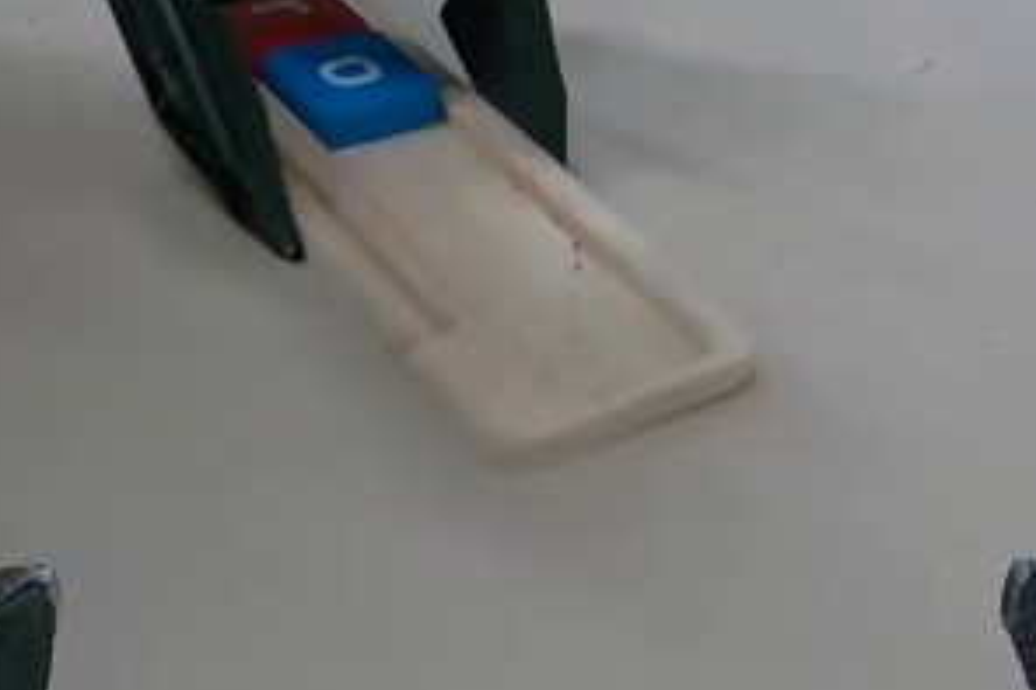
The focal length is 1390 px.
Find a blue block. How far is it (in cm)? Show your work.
Position in the image: (355, 89)
Edge pixels: (287, 103), (424, 73)
Size in pixels = √((424 - 287)² + (103 - 73)²) = 140 px
Actual size ≈ 3.3 cm
Depth = focal length · actual size / size in pixels = 1390 · 3.3 / 140 = 32.8 cm
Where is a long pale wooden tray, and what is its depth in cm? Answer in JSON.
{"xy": [509, 288], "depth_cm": 26.8}
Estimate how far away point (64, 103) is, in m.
0.304
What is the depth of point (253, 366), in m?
0.246
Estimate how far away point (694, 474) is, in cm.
23.5
